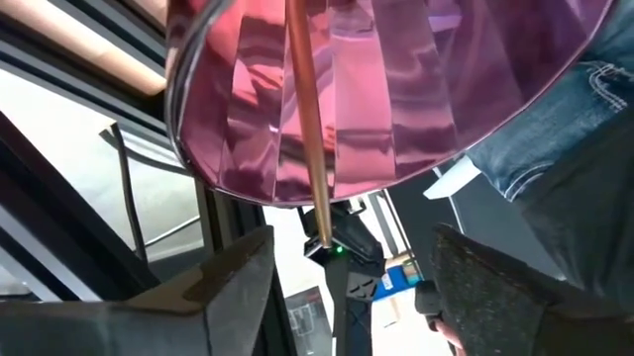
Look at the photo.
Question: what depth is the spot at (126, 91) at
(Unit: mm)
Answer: Roughly 228 millimeters from the viewpoint.

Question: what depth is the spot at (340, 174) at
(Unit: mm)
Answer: Roughly 175 millimeters from the viewpoint.

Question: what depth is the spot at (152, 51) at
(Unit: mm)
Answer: Roughly 193 millimeters from the viewpoint.

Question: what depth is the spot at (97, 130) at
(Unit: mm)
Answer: Roughly 266 millimeters from the viewpoint.

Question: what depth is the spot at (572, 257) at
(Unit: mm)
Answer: Roughly 441 millimeters from the viewpoint.

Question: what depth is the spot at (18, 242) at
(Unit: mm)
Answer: Roughly 92 millimeters from the viewpoint.

